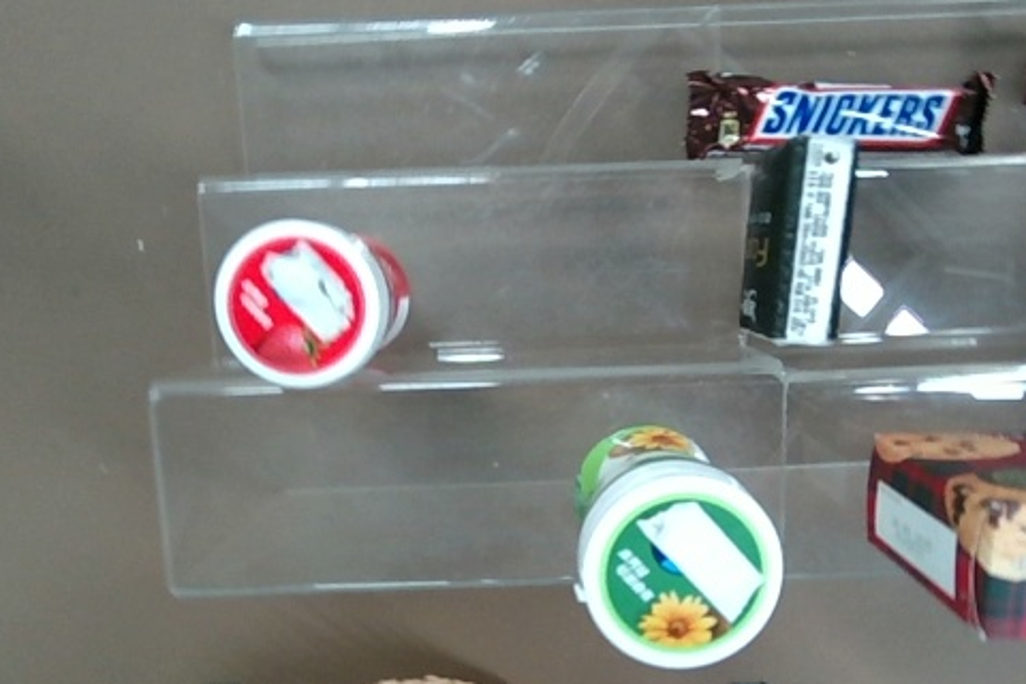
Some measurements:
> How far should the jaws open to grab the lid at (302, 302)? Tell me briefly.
roughly 0.056 meters
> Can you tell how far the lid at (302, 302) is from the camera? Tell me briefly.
Roughly 0.269 meters.
